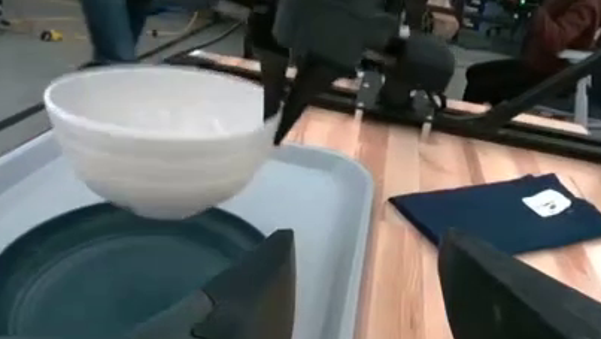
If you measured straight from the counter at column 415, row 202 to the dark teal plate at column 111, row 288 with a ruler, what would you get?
12.6 inches
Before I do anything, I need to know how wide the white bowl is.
4.7 inches
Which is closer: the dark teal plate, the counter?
The dark teal plate
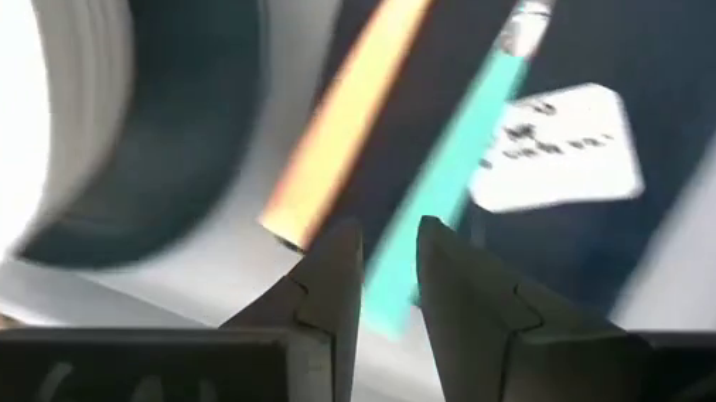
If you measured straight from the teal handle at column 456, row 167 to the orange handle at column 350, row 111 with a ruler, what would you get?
1.6 inches
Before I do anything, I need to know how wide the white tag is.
1.8 inches
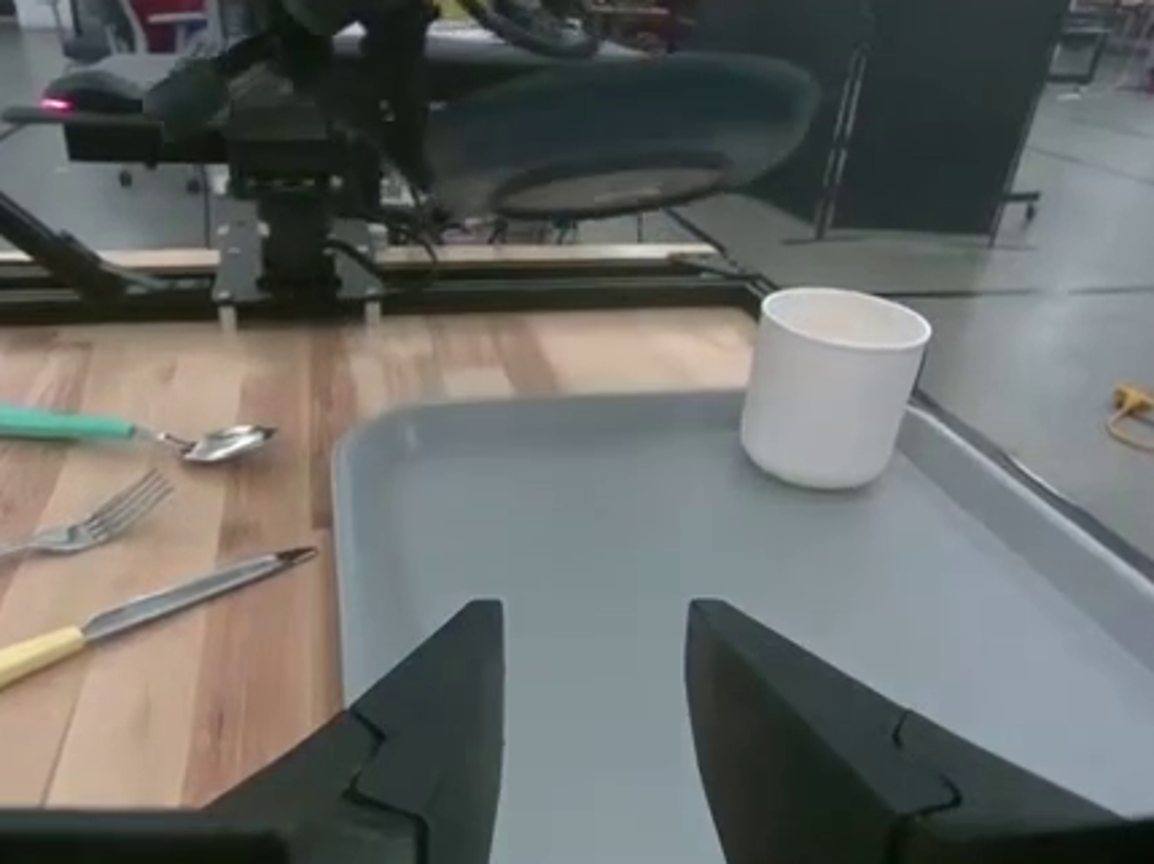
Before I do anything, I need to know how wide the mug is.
3.2 inches
